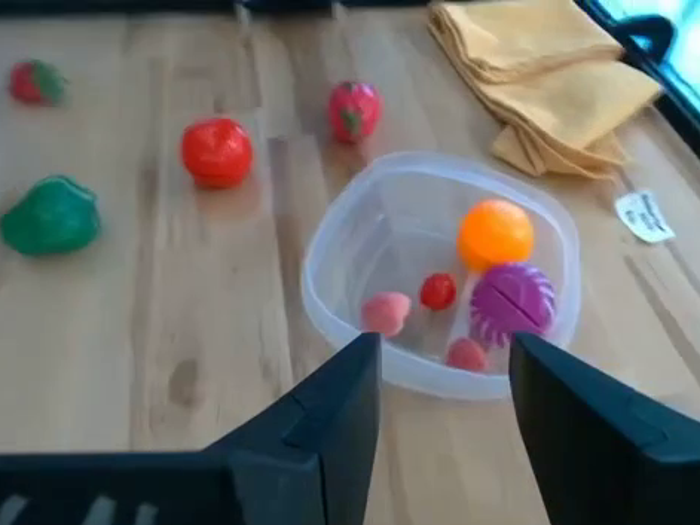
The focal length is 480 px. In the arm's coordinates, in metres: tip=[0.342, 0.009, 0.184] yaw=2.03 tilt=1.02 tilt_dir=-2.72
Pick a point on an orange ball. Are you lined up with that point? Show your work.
Orange ball: pixel (495, 232)
Going straight down, the gripper lands at: (398, 522)
Error right in the picture: about 0.061 m
Error up in the picture: about 0.176 m
Picture right, in the arm's axes = (cos(yaw), sin(yaw)) = (cos(2.03), sin(2.03)) = (-0.443, 0.896)
Picture up, in the arm's axes = (-sin(yaw), cos(yaw)) = (-0.896, -0.443)
Move = error right * picture right + error up * picture up = 0.061 * (-0.443, 0.896) + 0.176 * (-0.896, -0.443) = (-0.185, -0.023) m
Target = tip + move = (0.342, 0.009) + (-0.185, -0.023) = (0.157, -0.014) m
Length of the move = sqrt((-0.185)^2 + (-0.023)^2) = 0.186 m
Lined up (within 0.02 m)? 0.186 >= 0.02, so no
